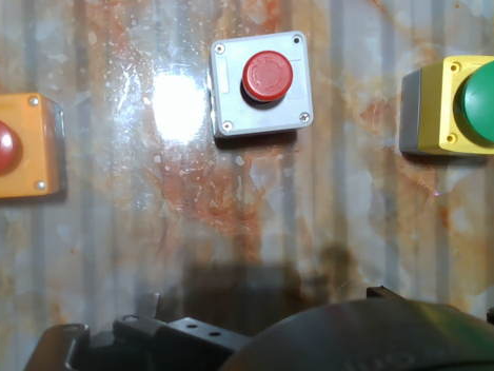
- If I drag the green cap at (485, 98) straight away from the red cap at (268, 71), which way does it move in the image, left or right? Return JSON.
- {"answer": "right"}
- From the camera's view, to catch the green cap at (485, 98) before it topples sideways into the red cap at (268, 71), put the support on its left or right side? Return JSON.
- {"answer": "left"}
